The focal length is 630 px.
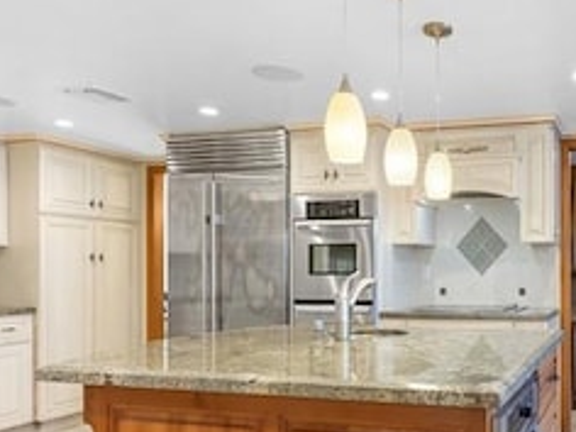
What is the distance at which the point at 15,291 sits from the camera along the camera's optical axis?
18.5 feet

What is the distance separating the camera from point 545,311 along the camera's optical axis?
413 cm

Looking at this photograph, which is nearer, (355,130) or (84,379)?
(84,379)

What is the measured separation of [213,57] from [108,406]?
2160mm

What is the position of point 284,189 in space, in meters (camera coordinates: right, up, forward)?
(0.03, 0.17, 4.83)

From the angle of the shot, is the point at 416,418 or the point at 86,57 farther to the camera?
the point at 86,57

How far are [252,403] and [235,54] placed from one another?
226 cm

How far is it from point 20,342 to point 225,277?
5.28 ft

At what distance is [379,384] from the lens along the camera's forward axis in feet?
4.37

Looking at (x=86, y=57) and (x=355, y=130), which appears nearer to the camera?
(x=355, y=130)

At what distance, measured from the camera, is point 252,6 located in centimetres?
287

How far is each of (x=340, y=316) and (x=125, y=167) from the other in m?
4.26

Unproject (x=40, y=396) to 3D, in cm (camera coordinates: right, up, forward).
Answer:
(-177, -142, 544)

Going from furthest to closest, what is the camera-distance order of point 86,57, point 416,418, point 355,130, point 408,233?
point 408,233, point 86,57, point 355,130, point 416,418

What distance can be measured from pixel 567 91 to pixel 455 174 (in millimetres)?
1073

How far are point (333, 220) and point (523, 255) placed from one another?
4.70 feet

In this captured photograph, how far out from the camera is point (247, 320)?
4.86 meters

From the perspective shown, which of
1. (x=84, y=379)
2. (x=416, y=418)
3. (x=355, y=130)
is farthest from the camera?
(x=355, y=130)

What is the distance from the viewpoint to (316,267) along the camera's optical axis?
459 cm

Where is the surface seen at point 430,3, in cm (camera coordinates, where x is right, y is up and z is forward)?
(59, 83, 262)

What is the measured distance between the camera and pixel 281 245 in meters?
4.77

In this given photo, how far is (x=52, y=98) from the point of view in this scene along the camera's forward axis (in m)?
4.57

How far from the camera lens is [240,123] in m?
4.95
